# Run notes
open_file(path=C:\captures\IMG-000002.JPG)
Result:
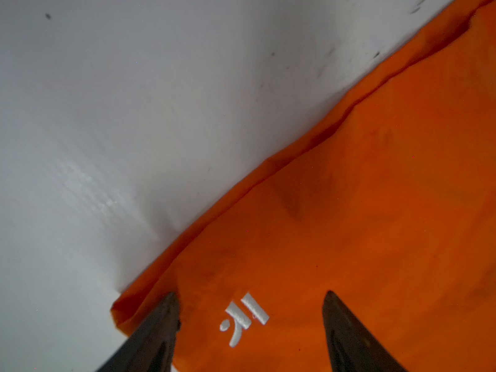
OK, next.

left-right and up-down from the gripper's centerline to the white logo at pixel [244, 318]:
Left by 0 cm; down by 4 cm.
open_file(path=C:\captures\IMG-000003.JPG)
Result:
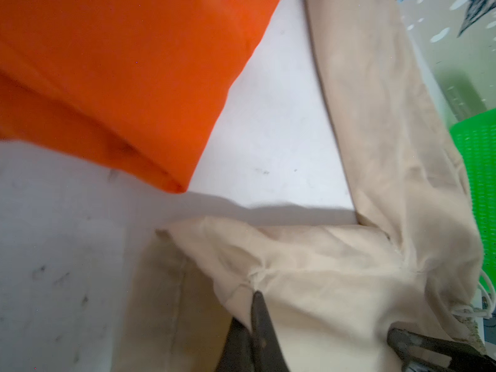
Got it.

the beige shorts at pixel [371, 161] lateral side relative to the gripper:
Right.
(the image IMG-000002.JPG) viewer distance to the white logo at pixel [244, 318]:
13 cm.
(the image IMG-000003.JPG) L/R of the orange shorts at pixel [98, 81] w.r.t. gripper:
Left.
